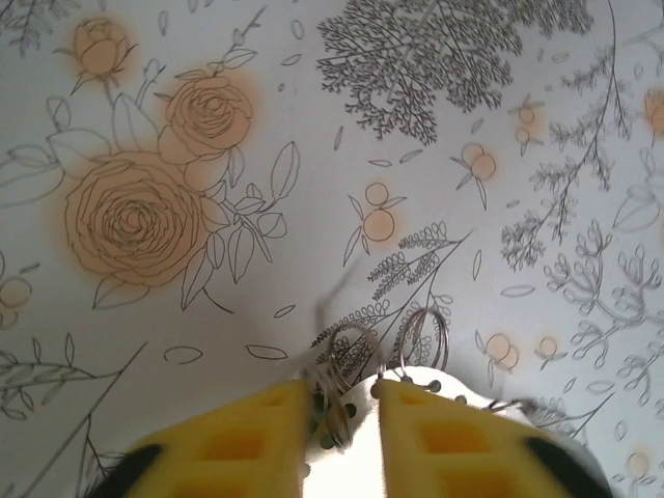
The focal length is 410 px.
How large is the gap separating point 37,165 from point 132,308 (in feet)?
0.168

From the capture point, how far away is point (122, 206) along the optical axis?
4.83 inches

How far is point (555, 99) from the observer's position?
162mm

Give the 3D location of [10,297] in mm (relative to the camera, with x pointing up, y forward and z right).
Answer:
(-13, 113, -92)

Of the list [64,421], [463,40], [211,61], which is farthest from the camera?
[463,40]

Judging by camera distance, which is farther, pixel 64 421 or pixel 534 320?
pixel 534 320

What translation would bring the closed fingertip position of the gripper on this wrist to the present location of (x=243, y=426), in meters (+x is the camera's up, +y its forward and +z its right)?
(0.003, -0.022, -0.018)

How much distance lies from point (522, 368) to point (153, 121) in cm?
15.0

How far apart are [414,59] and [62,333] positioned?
0.149m

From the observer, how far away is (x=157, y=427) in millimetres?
116

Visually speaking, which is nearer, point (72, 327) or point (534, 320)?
point (72, 327)

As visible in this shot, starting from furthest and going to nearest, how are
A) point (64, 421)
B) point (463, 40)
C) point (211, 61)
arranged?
point (463, 40)
point (211, 61)
point (64, 421)

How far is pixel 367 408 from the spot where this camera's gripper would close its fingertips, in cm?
3.9

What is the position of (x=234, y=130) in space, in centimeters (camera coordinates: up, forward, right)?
(3.9, 13.3, -3.3)

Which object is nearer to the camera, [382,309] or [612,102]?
[382,309]

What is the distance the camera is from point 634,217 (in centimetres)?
16.2

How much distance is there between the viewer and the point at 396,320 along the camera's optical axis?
13.6cm

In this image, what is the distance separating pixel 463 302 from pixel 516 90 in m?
0.087

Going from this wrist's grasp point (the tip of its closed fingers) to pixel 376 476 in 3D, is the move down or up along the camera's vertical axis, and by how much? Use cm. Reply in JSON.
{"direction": "down", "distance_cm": 3.7}

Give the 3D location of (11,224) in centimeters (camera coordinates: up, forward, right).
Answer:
(0.7, 11.6, -9.4)

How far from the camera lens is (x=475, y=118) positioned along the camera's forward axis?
0.502 ft

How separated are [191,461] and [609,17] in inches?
8.86

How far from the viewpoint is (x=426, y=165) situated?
0.146m

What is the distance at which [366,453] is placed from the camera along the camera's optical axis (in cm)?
12.6

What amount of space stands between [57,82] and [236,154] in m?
0.058

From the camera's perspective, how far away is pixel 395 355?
13.4 centimetres

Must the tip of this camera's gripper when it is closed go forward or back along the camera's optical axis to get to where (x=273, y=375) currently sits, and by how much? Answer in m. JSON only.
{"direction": "forward", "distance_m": 0.031}
